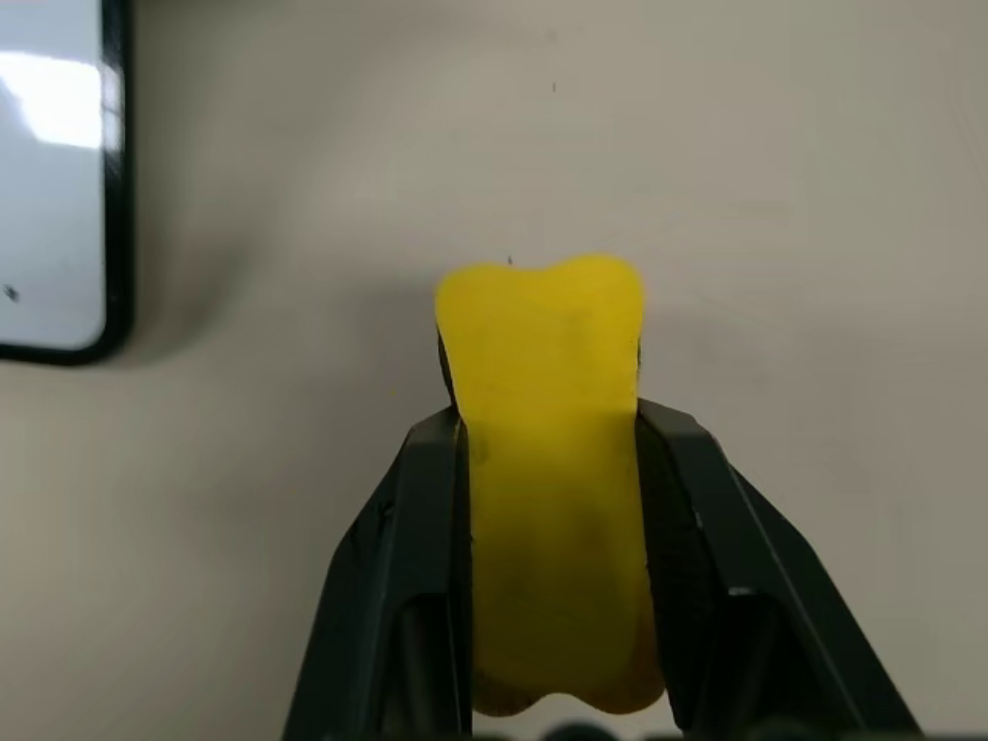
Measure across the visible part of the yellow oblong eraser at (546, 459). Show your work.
True size ≈ 6.4 cm
Edges: (538, 269), (558, 692)
Size in pixels = √((558 − 538)² + (692 − 269)²) = 423 px
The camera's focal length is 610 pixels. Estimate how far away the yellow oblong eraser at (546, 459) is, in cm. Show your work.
Depth = focal length × true size / size in pixels = 610 × 6.4 / 423 = 9.2 cm
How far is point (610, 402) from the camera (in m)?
0.094
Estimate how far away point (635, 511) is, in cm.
8.7
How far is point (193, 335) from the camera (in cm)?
15.1
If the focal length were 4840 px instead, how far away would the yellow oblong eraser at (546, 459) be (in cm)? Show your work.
Depth = focal length × true size / size in pixels = 4840 × 6.4 / 423 = 73.2 cm
